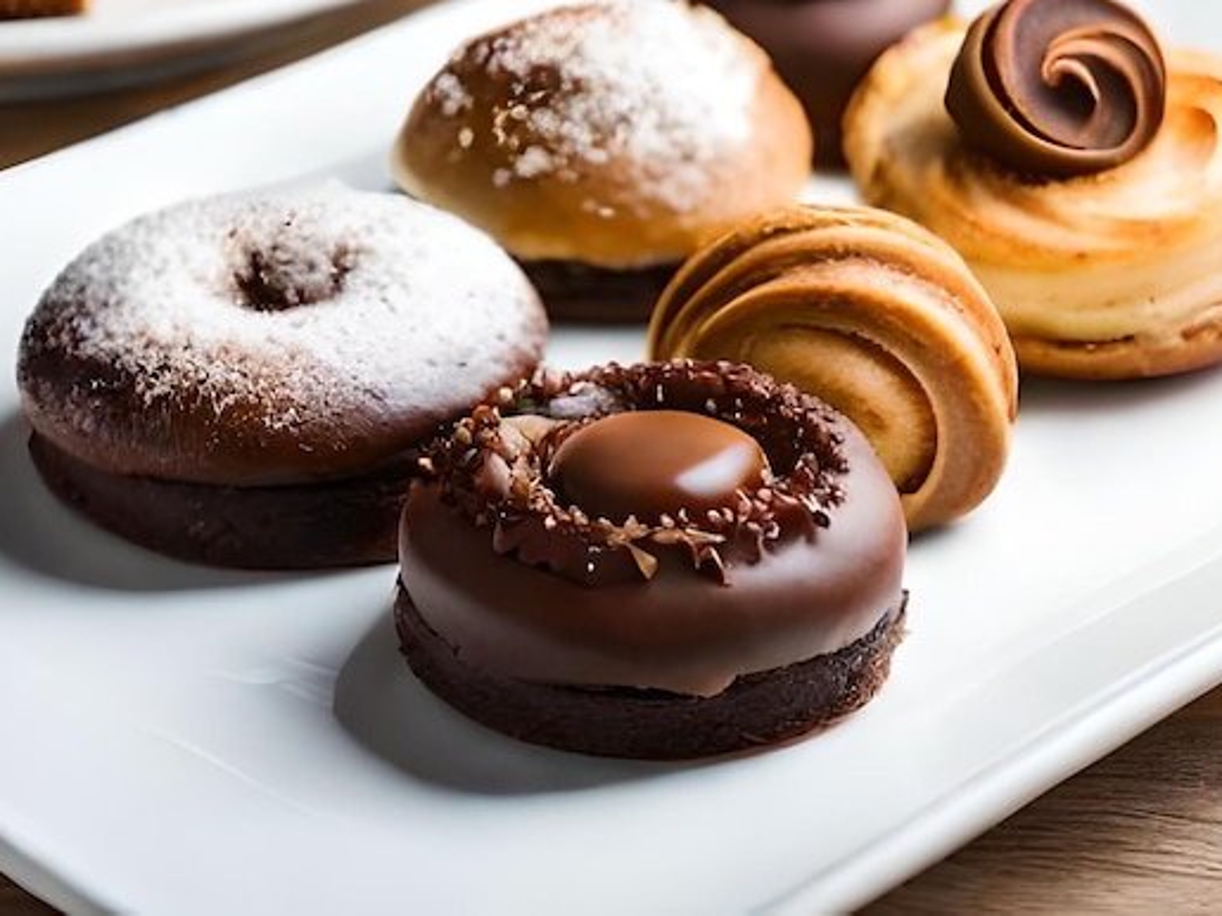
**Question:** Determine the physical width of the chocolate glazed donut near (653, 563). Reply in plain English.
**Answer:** roughly 6.6 cm

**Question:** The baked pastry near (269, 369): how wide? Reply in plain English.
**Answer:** 7.4 cm wide.

